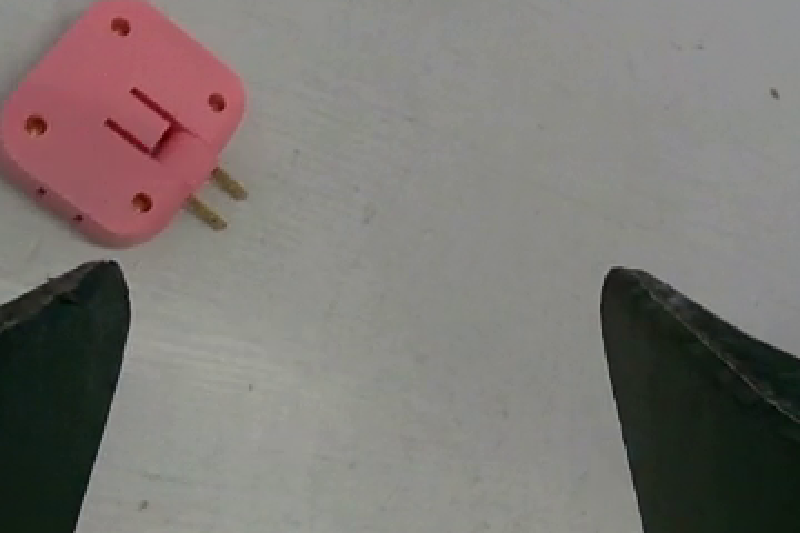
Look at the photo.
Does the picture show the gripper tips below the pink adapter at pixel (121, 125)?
Yes.
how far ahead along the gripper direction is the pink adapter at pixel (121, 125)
9.2 cm.
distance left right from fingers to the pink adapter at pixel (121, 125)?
Left 7.4 cm.
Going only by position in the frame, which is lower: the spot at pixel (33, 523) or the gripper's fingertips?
The spot at pixel (33, 523).
